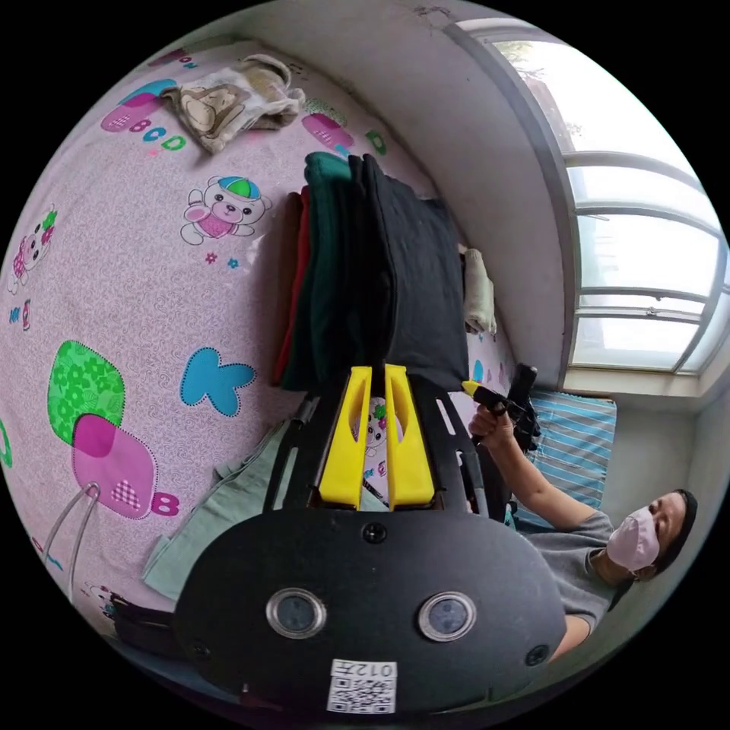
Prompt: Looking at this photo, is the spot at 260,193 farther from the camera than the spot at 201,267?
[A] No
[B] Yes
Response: [B] Yes

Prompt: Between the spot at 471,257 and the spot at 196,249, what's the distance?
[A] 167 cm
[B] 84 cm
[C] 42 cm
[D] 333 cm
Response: [B] 84 cm

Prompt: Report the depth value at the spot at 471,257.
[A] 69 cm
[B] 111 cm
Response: [A] 69 cm

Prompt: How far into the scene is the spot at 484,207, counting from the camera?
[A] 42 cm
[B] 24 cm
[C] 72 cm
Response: [C] 72 cm

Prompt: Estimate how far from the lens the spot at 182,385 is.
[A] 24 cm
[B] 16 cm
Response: [A] 24 cm

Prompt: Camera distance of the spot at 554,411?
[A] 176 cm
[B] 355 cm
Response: [A] 176 cm

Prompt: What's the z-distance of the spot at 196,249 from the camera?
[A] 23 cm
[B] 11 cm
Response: [A] 23 cm

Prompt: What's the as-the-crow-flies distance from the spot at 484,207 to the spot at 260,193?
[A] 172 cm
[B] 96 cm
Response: [B] 96 cm

